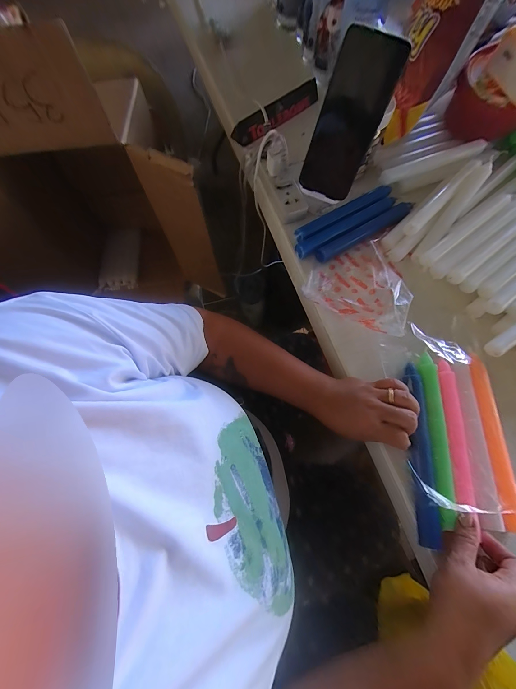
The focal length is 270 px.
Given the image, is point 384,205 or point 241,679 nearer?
point 241,679

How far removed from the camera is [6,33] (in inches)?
11.45

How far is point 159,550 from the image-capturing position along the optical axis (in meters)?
0.177

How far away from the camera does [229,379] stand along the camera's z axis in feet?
1.247

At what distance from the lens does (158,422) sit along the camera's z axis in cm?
20.5

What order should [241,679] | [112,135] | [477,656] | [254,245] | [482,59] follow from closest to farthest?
[241,679]
[477,656]
[112,135]
[482,59]
[254,245]

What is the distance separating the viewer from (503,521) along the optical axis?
0.982 ft

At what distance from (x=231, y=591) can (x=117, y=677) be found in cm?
7.6

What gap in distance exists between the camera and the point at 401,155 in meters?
0.508

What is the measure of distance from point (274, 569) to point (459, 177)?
2.050 ft

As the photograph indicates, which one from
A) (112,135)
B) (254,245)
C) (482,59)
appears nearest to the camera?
(112,135)

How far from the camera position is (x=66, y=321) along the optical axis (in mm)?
204

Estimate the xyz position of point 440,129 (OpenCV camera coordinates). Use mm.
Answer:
(356, -419, 518)

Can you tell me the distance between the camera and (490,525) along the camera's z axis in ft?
0.986

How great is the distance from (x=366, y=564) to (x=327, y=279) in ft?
1.540

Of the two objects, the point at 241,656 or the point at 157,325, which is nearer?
the point at 241,656

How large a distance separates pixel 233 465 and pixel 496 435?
33.3 centimetres

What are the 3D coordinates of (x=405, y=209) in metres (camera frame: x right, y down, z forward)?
(0.252, -0.230, 0.454)

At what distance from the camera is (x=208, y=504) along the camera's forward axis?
0.700 feet

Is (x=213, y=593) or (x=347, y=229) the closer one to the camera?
(x=213, y=593)

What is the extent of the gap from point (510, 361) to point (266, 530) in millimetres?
415

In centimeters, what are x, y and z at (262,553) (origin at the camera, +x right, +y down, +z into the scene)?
(0.4, 17.6, 22.3)

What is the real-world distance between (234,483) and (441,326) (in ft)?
1.226
